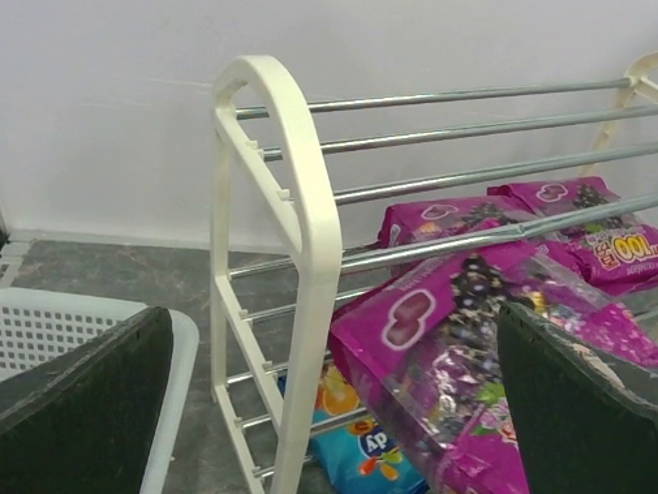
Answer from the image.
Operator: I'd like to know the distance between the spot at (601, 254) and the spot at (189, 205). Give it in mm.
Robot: approximately 538 mm
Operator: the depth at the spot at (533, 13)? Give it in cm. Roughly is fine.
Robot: approximately 66 cm
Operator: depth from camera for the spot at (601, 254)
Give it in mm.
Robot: approximately 517 mm
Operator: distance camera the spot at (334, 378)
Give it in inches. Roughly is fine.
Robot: approximately 23 in
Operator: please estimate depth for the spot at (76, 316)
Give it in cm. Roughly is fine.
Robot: approximately 58 cm
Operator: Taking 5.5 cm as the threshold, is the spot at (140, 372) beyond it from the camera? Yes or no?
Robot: yes
